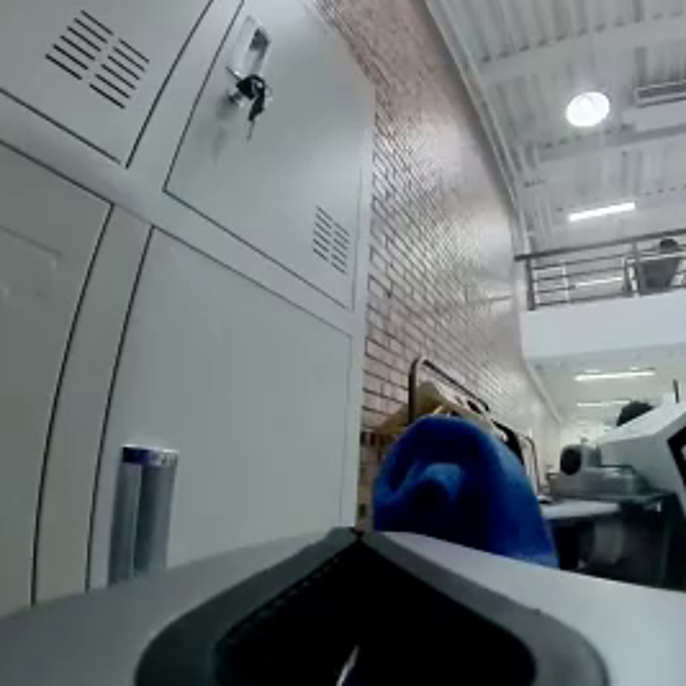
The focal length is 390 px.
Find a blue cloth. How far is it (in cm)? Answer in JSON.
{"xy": [458, 486], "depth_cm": 14.5}
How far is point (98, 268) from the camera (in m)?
0.21
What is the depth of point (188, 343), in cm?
26.4
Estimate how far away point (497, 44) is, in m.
3.28
